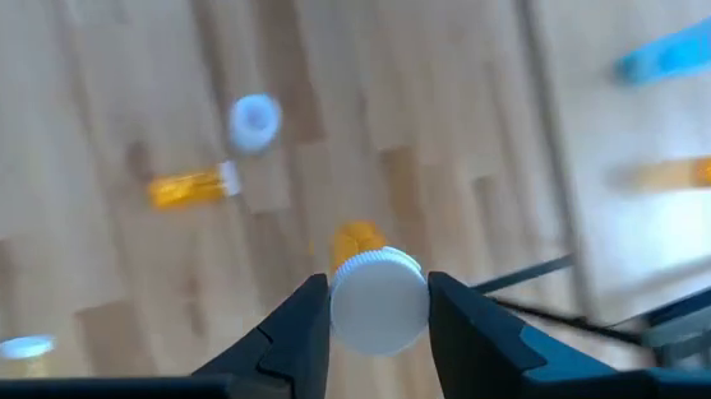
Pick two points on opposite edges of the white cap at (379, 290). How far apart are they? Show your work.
Physical span ≈ 2.7 cm
Endpoints: (379, 250), (379, 355)
Span in the image = 355 - 250 = 105 px
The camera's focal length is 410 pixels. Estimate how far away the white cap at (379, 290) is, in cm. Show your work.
Distance = focal length * physical span / span in the image = 410 * 2.7 / 105 = 10.5 cm
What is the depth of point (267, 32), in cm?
34.8
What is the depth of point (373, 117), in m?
0.375
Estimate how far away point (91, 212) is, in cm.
30.8
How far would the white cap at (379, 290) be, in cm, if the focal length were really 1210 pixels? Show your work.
Distance = focal length * physical span / span in the image = 1210 * 2.7 / 105 = 31.1 cm
